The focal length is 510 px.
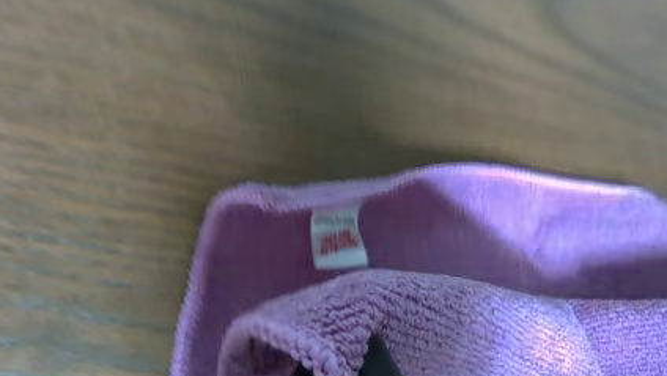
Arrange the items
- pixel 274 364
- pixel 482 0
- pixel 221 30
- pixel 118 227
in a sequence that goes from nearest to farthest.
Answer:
pixel 274 364 → pixel 118 227 → pixel 221 30 → pixel 482 0

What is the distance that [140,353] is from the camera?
167 mm

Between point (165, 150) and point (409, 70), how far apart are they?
4.29 inches

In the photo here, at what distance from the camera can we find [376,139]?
0.694 feet

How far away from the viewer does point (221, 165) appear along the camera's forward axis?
0.619 feet

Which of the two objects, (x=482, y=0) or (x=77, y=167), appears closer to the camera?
(x=77, y=167)

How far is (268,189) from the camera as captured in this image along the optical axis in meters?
0.191

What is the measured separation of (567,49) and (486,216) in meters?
0.111

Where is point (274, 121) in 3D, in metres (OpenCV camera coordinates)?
(-0.023, -0.026, 0.199)

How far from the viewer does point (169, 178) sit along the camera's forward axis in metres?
0.182

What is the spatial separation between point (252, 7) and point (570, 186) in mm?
159

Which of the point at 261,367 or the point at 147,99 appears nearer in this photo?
the point at 261,367

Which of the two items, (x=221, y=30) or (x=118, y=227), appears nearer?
(x=118, y=227)

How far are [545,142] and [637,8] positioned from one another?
11.7 centimetres

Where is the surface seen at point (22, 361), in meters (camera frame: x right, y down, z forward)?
(-0.094, 0.052, 0.156)

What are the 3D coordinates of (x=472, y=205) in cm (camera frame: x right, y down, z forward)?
(5.7, 0.7, 21.0)

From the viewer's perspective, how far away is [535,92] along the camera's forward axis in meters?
0.244

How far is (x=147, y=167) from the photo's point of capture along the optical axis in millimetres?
181

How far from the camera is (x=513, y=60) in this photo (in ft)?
0.802

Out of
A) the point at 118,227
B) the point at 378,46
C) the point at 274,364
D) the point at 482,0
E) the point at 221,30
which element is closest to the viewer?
the point at 274,364

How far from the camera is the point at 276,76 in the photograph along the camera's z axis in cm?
20.4

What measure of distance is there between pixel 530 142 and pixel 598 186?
0.037 metres

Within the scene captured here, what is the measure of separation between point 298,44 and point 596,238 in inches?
6.15
